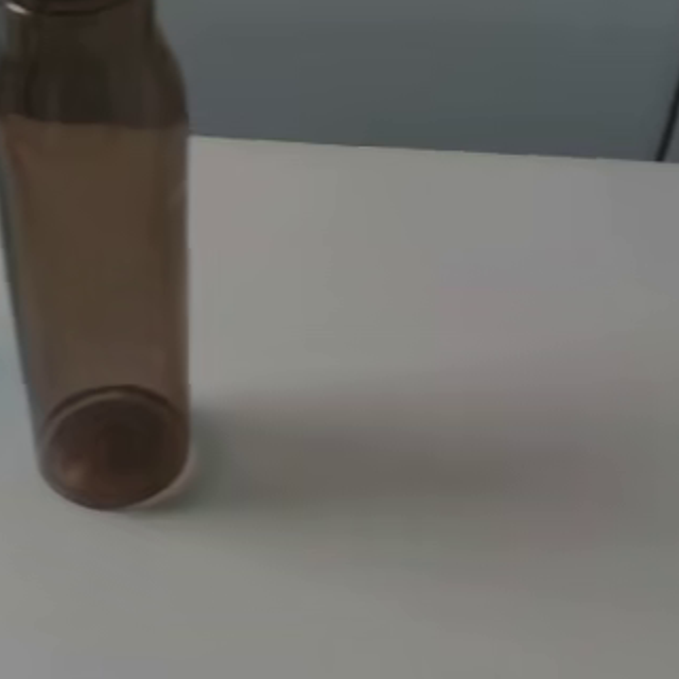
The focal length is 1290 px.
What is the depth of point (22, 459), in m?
0.510
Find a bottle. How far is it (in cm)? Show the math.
Pixel: (88, 274)
Endpoints: (4, 244), (186, 243)
Span in the image = √((186 − 4)² + (244 − 243)²) = 182 px
Real span ≈ 5.8 cm
Depth = focal length × real span / span in the image = 1290 × 5.8 / 182 = 41.1 cm
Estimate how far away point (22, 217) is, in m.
0.389
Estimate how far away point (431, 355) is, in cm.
54.6
